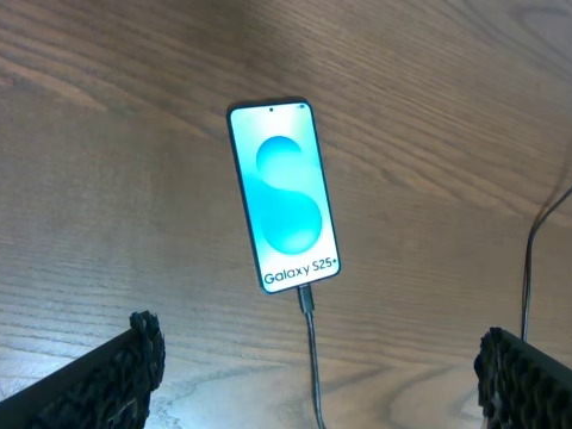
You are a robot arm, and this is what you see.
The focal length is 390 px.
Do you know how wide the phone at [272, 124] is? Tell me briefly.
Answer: I'd estimate 7.5 centimetres.
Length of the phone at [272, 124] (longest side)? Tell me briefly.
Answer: I'd put the phone at [272, 124] at 15.9 centimetres.
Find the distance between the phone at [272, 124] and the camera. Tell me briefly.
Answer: Looks like 32.5 centimetres.
